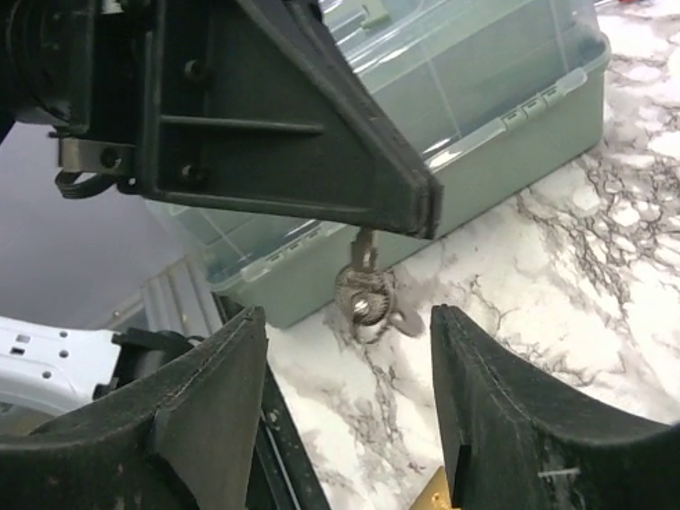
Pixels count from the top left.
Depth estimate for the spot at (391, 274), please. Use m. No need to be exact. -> 0.56 metres
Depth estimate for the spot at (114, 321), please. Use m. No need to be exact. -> 0.73 metres
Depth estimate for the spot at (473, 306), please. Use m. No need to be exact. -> 0.50 metres
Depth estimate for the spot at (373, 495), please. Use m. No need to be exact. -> 0.43 metres
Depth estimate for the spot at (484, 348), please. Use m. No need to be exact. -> 0.11 metres
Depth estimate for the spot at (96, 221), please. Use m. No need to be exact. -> 0.67 metres
